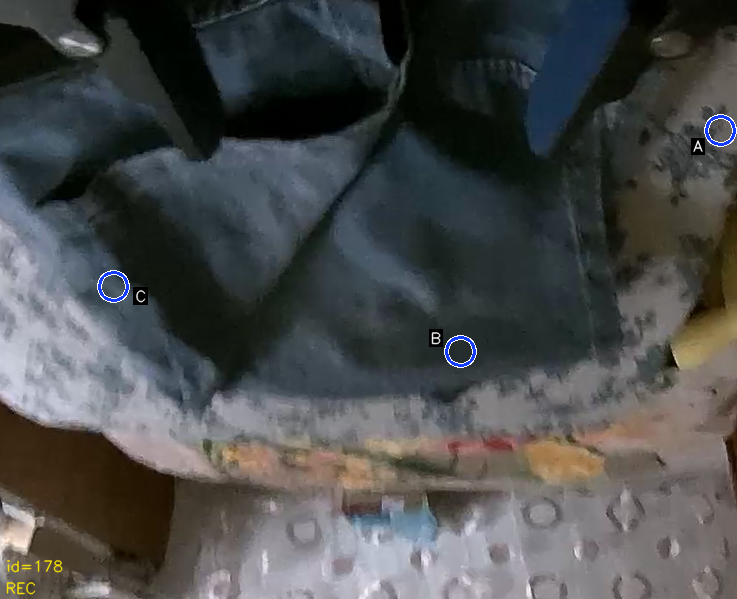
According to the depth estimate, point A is 0.194 meters from the camera.
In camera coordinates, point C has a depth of 0.246 meters.
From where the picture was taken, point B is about 0.278 meters away.
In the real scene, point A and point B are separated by 0.173 meters, point to point.
